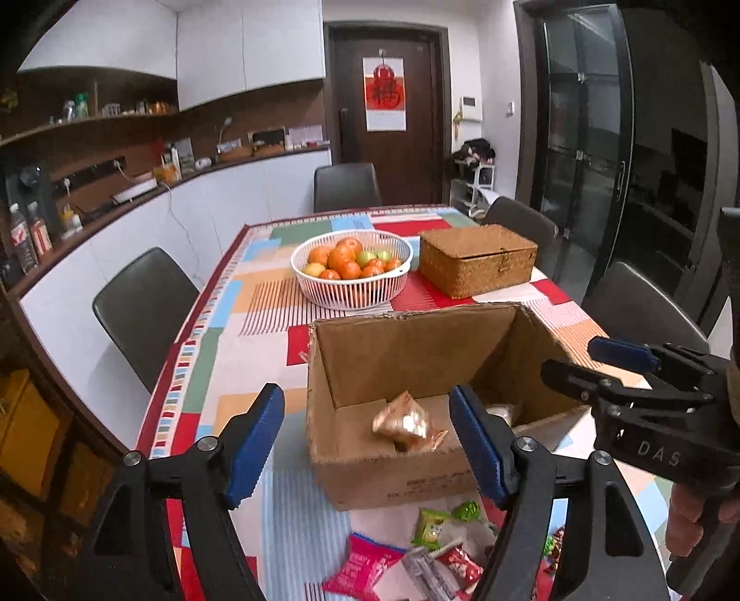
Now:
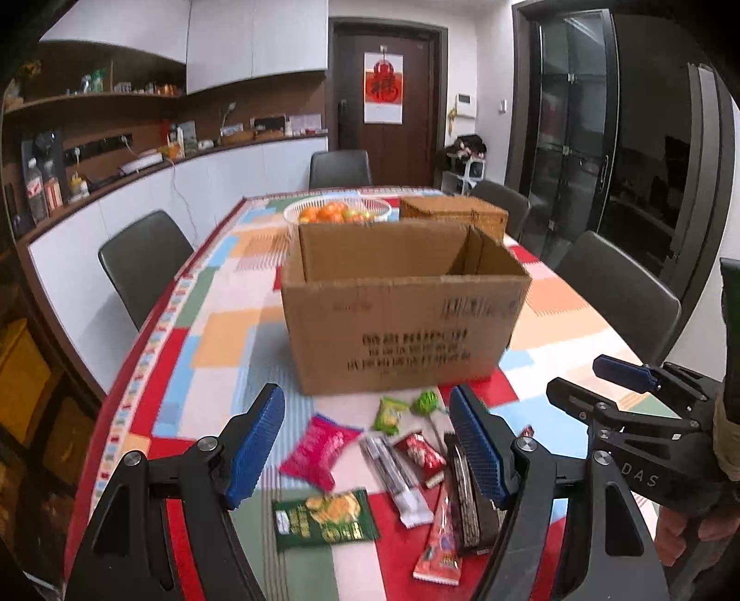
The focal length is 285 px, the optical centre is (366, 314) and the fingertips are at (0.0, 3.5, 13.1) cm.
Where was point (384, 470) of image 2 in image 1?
[426, 585]
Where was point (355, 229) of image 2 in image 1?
[385, 322]
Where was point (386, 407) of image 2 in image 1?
[427, 522]
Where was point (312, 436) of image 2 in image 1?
[355, 564]
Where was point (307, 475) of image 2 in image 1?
[351, 593]
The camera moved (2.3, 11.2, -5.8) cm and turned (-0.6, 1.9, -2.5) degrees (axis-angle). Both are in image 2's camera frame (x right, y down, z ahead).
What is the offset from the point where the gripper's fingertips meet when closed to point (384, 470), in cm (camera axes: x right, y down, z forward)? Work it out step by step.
Same point in image 1: (426, 585)
Lens distortion: too large to triangulate
Estimated depth ~ 23.3 cm
Right of the camera ~ 1.6 cm
Down from the camera ~ 14.3 cm
From the fingertips = (right, down, depth) - fingertips = (1.6, 14.3, 23.3) - (0.0, 3.5, 13.1) = (1.6, 10.8, 10.2) cm
Would the fingertips close on that exact spot? no
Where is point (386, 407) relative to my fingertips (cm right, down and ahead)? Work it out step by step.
Same point in image 1: (427, 522)
Lens distortion: too large to triangulate
Estimated depth ~ 28.8 cm
Right of the camera ~ 2.1 cm
Down from the camera ~ 9.8 cm
From the fingertips = (right, down, depth) - fingertips = (2.1, 9.8, 28.8) - (0.0, 3.5, 13.1) = (2.1, 6.3, 15.7) cm
Would the fingertips close on that exact spot? no
